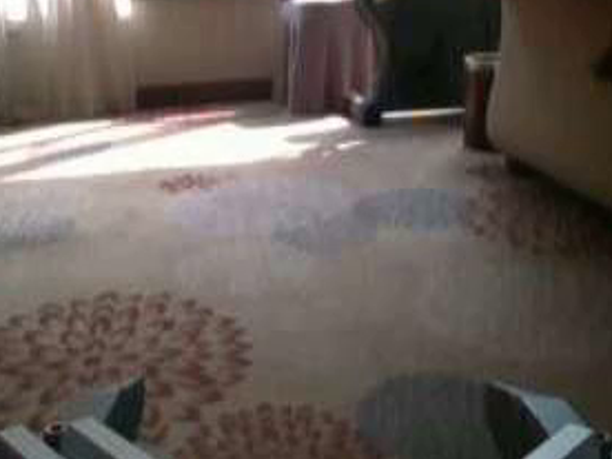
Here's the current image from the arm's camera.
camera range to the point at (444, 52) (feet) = 10.8
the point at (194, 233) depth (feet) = 6.3
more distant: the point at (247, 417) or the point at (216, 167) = point at (216, 167)
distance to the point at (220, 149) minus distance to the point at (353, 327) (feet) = 4.7
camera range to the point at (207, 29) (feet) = 12.7
